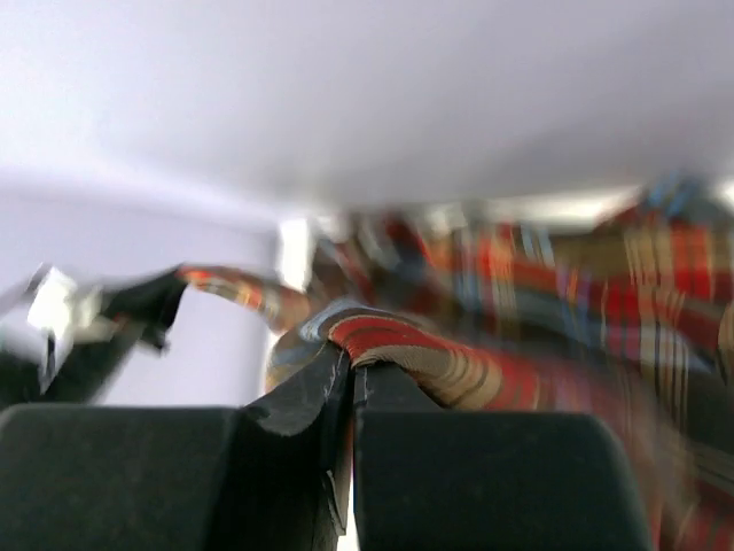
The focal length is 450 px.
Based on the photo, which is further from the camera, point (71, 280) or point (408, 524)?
point (71, 280)

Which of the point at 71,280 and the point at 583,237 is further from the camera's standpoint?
the point at 71,280

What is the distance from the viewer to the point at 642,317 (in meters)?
0.283

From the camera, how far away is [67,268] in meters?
0.767

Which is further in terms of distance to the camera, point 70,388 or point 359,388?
point 70,388

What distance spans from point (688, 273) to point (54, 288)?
492 mm

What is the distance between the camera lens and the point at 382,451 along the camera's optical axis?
0.105ft

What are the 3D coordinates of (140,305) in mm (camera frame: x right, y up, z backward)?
(-262, -37, -496)

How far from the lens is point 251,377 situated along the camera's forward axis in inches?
37.10

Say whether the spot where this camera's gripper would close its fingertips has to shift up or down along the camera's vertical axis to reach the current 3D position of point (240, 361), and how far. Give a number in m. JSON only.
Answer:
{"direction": "down", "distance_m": 0.165}

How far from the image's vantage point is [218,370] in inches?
35.76

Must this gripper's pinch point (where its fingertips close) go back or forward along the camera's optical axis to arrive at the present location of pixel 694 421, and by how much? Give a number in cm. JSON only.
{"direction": "forward", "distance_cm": 9.7}

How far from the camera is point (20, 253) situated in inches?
28.84

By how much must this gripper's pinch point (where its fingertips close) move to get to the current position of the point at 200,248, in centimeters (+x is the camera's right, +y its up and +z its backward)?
(-34.2, 6.5, -73.2)

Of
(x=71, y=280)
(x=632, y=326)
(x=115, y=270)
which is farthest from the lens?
(x=115, y=270)

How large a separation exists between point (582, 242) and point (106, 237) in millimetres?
788

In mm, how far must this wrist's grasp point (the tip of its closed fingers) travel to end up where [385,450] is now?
118

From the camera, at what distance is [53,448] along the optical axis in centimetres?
3.2

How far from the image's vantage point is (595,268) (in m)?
0.318

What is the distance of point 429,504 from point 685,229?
317 millimetres

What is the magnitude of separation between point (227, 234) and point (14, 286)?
357 millimetres

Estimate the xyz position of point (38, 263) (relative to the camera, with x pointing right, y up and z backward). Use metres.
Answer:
(-0.568, 0.015, -0.746)

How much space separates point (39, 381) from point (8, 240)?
417mm

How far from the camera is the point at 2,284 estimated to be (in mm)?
722

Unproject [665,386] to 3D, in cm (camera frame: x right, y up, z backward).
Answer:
(16.7, -6.6, -25.8)

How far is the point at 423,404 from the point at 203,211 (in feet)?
2.769

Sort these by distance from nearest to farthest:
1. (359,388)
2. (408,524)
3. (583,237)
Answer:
1. (408,524)
2. (359,388)
3. (583,237)
